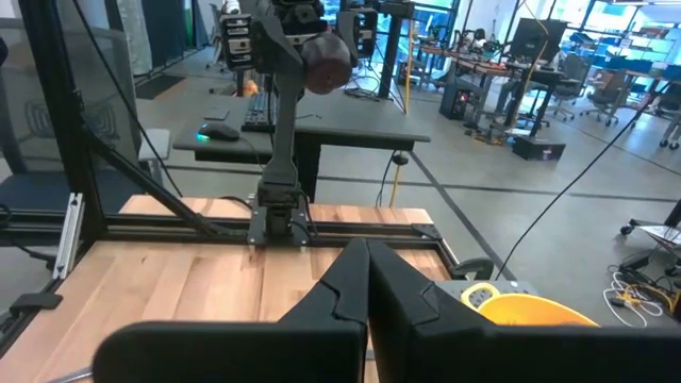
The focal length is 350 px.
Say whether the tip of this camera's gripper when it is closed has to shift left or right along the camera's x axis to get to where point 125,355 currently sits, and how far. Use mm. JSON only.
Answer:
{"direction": "left", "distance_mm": 32}

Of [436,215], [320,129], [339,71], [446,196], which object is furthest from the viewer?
[446,196]

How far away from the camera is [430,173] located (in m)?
3.422

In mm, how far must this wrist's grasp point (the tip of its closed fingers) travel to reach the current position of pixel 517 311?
337

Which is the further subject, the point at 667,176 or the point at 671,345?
the point at 667,176

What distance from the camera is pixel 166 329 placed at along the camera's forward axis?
3.5cm

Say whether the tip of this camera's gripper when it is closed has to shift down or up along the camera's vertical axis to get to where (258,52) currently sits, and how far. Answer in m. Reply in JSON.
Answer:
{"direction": "up", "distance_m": 0.171}

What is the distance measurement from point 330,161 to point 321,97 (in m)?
2.063

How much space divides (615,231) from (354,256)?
359.8cm

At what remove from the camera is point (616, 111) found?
17.979ft

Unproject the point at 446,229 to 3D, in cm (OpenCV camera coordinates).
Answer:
(80.8, 26.1, 256.2)

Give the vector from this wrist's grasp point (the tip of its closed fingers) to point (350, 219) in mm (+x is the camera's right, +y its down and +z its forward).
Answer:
(23, 47, 772)

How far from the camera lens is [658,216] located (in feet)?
10.396

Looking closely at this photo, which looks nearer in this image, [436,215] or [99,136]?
[99,136]

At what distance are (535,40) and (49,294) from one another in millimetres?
4931

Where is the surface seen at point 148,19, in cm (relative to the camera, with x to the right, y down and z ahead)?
(-279.0, -257.4, 504.5)

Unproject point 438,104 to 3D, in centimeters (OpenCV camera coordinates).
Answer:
(177.6, -156.5, 603.6)

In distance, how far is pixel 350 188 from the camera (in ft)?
9.734

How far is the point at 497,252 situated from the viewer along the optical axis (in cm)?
237.8

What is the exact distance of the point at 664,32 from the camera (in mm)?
4924

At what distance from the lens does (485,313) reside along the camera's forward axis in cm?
34.6

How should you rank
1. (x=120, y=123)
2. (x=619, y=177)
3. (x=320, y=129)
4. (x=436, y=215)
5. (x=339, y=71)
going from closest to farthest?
(x=339, y=71) → (x=320, y=129) → (x=120, y=123) → (x=436, y=215) → (x=619, y=177)

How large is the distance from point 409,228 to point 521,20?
4491 mm

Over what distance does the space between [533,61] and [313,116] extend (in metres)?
4.015

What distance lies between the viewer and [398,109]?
137.1 cm

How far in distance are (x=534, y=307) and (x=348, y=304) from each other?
1.256 ft

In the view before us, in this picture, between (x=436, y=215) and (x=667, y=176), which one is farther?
(x=667, y=176)
